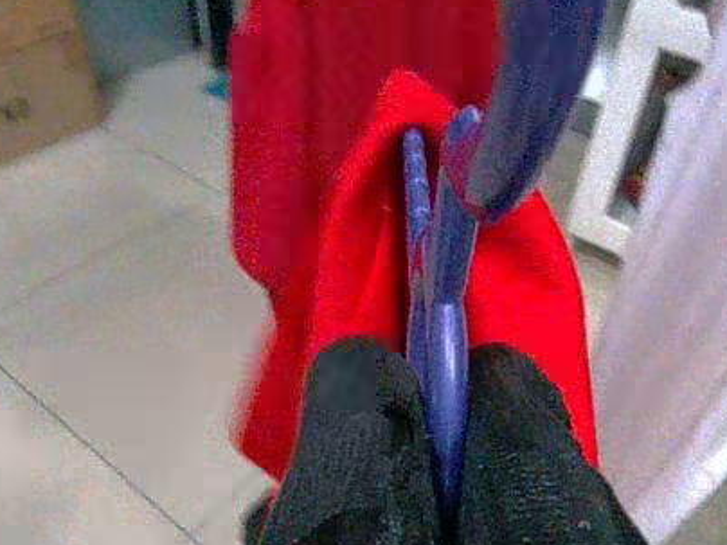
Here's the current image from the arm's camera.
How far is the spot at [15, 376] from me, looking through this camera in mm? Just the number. 1096
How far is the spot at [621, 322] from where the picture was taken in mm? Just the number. 590
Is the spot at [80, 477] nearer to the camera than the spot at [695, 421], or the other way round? spot at [695, 421]
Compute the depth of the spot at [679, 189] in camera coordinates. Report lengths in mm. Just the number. 519
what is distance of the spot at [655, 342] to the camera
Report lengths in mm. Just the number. 564
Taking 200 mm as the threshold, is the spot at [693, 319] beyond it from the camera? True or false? True
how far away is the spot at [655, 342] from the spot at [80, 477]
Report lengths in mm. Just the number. 767
